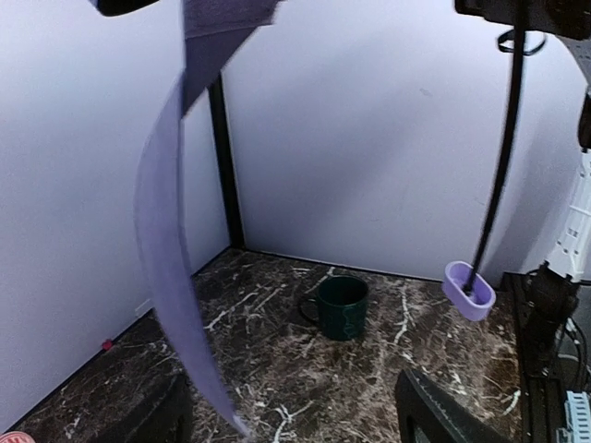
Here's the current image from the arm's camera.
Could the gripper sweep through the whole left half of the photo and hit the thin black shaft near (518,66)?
No.

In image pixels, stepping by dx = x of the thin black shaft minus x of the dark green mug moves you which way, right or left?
Right.

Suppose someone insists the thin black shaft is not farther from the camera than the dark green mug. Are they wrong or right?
Right.

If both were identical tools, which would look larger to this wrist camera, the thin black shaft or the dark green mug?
The thin black shaft.

